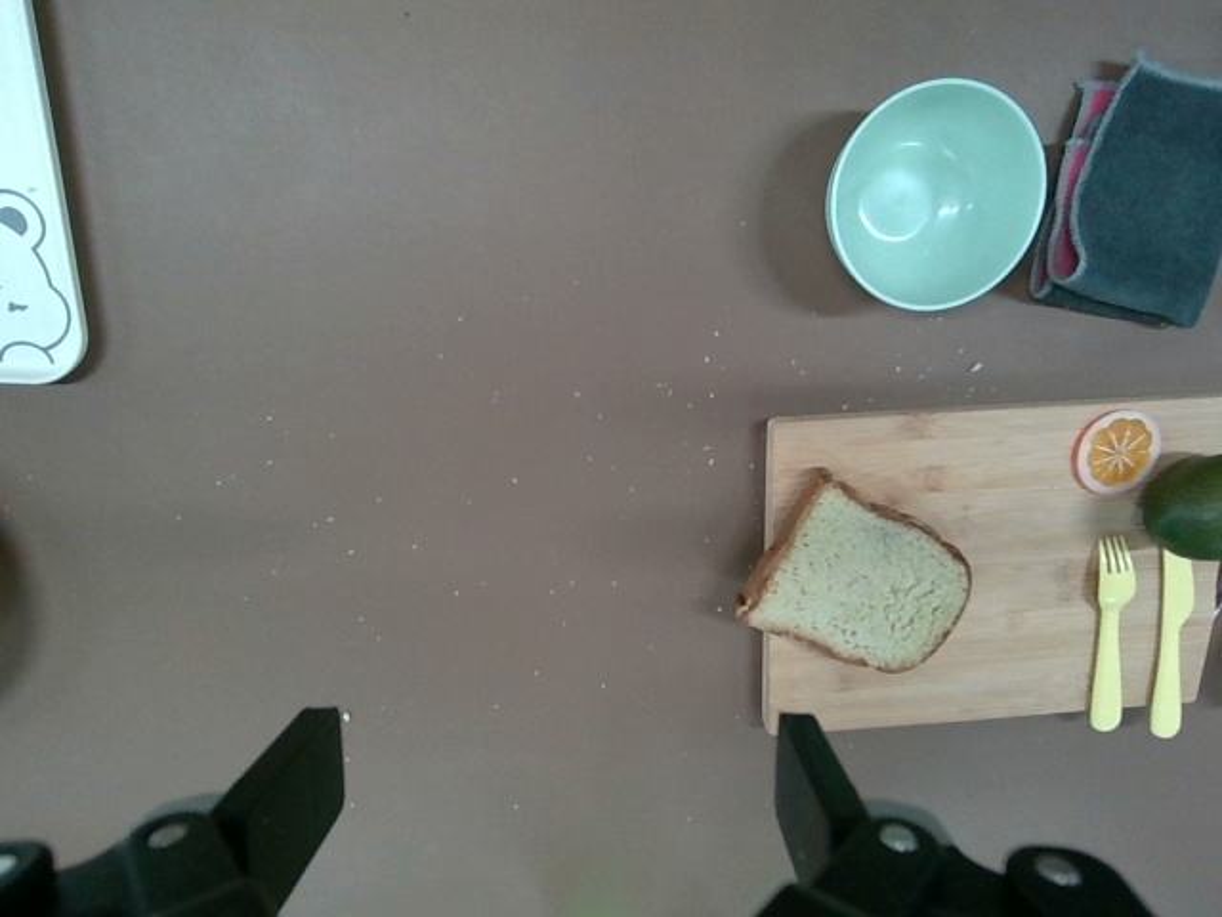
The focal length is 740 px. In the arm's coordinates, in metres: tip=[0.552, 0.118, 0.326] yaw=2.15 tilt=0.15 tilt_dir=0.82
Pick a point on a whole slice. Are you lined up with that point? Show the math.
Whole slice: at (852, 579)
Spot straight below the gripper: (574, 420)
Error right in the picture: about 0.181 m
Error up in the picture: about -0.107 m
Picture right, in the arm's axes = (cos(yaw), sin(yaw)) = (cos(2.15), sin(2.15)) = (-0.547, 0.837)
Picture up, in the arm's axes = (-sin(yaw), cos(yaw)) = (-0.837, -0.547)
Move = error right * picture right + error up * picture up = 0.181 * (-0.547, 0.837) + (-0.107) * (-0.837, -0.547) = (-0.009, 0.210) m
New position = tip + move = (0.552, 0.118) + (-0.009, 0.210) = (0.543, 0.328) m
Distance to move = sqrt((-0.009)^2 + 0.210^2) = 0.210 m
Lined up (within 0.02 m)? 0.210 >= 0.02, so no
